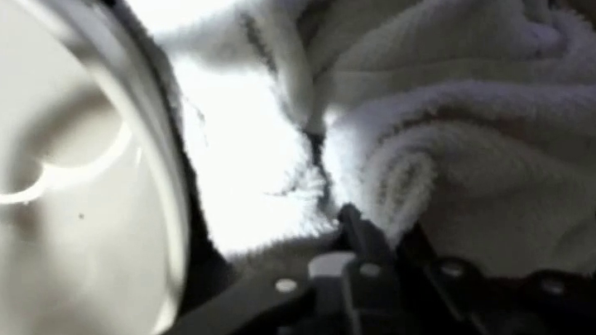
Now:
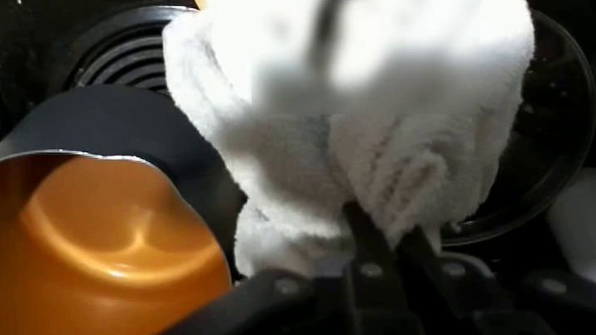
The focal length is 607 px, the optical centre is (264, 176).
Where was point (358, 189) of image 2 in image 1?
moved
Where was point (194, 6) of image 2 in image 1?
hidden
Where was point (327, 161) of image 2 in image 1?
moved
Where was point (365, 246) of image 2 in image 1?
on the gripper
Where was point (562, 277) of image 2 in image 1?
on the gripper
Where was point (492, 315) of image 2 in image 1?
on the gripper
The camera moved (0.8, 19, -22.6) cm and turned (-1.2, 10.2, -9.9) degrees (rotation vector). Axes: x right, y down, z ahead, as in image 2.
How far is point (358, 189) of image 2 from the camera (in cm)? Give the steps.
Same point in image 1: it moved, so can't triangulate
Depth by eye ≈ 15.5 cm
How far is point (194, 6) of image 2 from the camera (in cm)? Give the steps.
Same point in image 1: hidden, so can't triangulate
Depth by eye ≈ 49.2 cm
